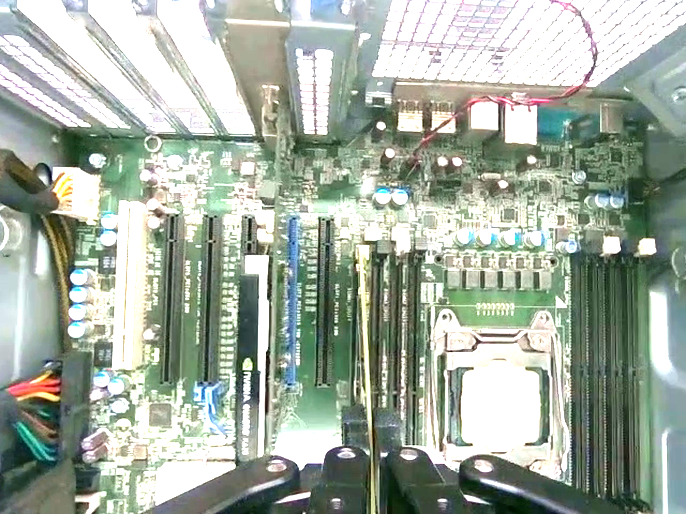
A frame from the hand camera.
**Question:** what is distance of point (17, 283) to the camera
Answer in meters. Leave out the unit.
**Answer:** 0.195

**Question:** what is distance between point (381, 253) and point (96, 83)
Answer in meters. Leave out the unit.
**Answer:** 0.146

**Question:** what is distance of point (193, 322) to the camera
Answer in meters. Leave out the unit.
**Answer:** 0.228

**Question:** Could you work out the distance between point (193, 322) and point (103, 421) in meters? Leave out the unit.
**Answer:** 0.070

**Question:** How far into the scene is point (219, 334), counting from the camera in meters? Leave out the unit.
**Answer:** 0.228

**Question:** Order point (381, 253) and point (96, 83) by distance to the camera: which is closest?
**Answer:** point (96, 83)

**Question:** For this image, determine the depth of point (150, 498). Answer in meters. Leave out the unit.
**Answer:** 0.224

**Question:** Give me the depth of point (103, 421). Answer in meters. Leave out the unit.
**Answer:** 0.224

